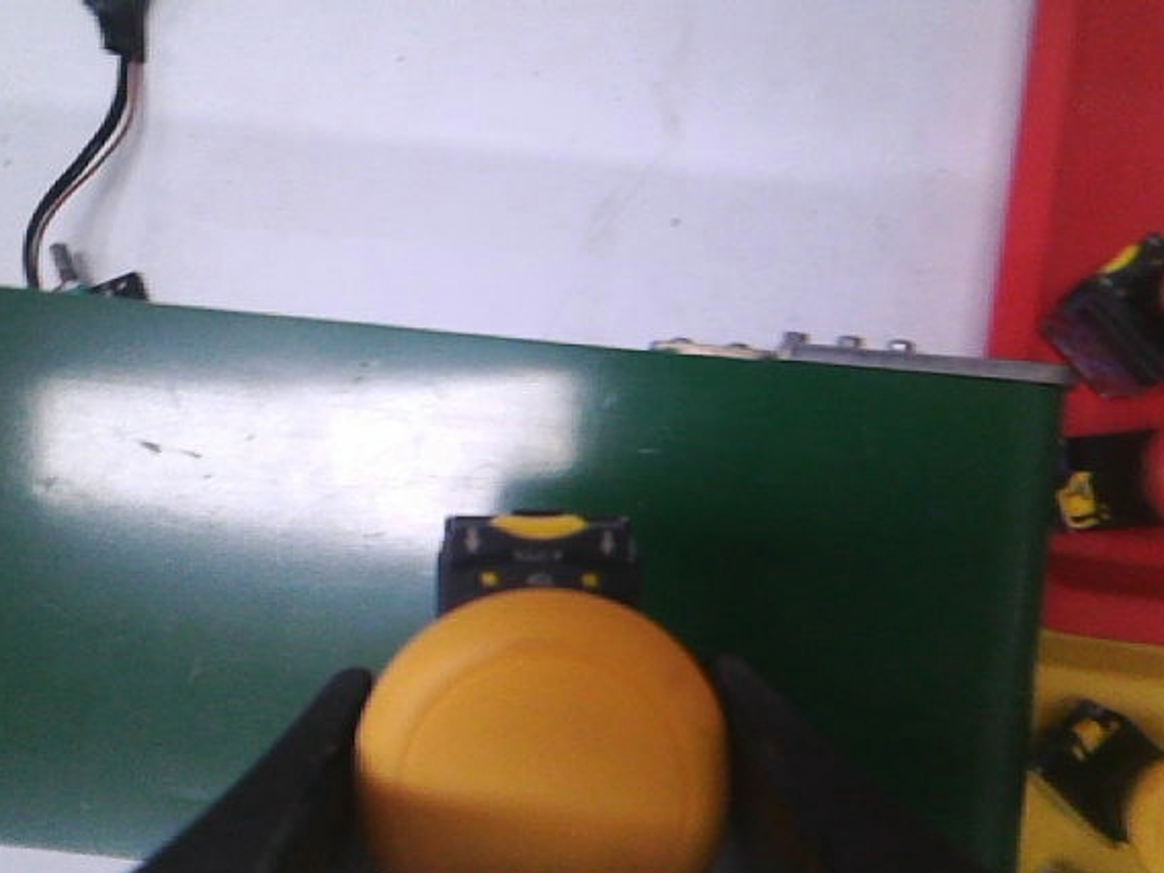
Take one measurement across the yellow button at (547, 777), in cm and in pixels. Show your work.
Real size ≈ 3.5 cm
Opposite edges: (358, 791), (726, 764)
Apparent size = √((726 − 358)² + (791 − 764)²) = 369 px
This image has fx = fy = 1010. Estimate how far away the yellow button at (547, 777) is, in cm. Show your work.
Distance from the camera = focal length × real size / apparent size = 1010 × 3.5 / 369 = 9.6 cm
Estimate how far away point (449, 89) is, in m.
0.346
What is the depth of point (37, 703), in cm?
27.0
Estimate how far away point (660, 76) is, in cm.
34.3
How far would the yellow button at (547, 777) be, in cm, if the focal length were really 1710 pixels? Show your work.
Distance from the camera = focal length × real size / apparent size = 1710 × 3.5 / 369 = 16.2 cm
